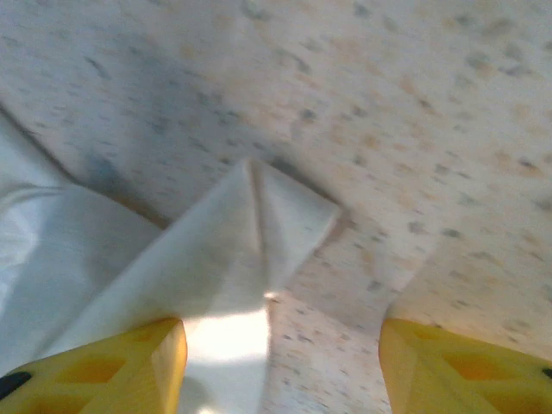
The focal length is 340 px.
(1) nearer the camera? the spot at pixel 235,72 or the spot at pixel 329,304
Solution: The spot at pixel 235,72.
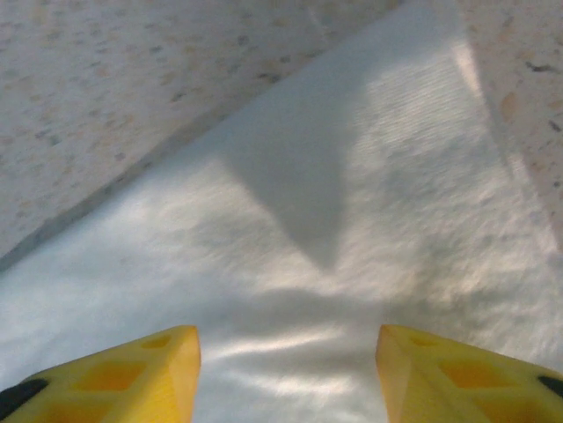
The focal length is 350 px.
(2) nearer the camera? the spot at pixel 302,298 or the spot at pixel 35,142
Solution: The spot at pixel 302,298.
